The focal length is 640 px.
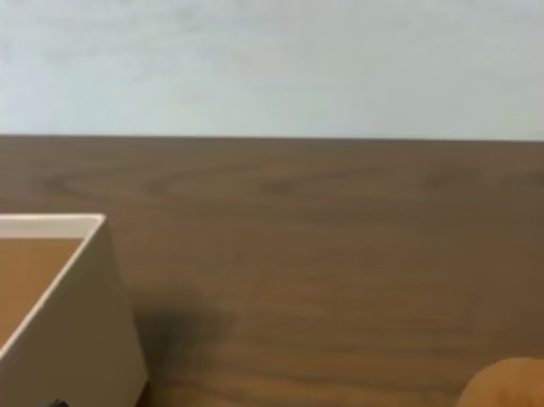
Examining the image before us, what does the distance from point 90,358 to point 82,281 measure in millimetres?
34

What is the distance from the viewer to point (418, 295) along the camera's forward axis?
393 millimetres

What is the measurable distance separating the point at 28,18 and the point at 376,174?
1.155ft

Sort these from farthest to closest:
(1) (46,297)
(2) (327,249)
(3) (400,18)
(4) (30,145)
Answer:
(4) (30,145), (3) (400,18), (2) (327,249), (1) (46,297)

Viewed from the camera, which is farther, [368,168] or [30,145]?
[30,145]

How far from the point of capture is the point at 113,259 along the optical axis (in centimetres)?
31.4

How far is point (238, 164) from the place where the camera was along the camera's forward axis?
1.912 feet

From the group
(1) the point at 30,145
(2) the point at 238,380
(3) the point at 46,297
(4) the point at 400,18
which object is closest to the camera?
(3) the point at 46,297

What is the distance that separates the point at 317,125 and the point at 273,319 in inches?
10.72

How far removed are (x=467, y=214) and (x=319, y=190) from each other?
0.405 ft

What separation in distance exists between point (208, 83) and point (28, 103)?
0.187 metres

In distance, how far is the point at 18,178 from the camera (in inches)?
23.64

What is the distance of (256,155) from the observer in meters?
0.601

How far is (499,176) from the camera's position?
51.5 cm

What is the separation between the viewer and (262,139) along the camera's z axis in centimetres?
62.7

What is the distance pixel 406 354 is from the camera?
0.348 metres

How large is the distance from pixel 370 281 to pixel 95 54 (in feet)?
1.210

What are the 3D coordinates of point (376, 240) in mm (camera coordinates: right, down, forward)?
(76, 26, 454)

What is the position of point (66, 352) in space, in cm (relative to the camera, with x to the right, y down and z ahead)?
(-7.9, 5.9, 26.5)

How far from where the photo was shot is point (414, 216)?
0.476 meters

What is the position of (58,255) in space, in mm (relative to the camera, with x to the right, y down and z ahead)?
(-98, 25, 319)

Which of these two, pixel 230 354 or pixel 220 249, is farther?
pixel 220 249

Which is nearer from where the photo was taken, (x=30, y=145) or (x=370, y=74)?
(x=370, y=74)
